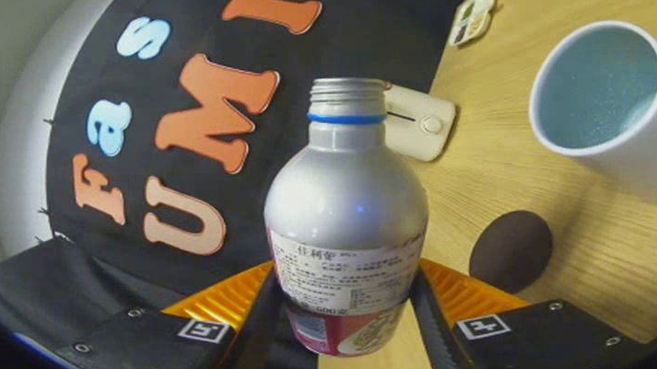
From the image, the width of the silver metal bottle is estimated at 6 cm.
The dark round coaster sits 23 cm from the camera.
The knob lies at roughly 45 cm from the camera.
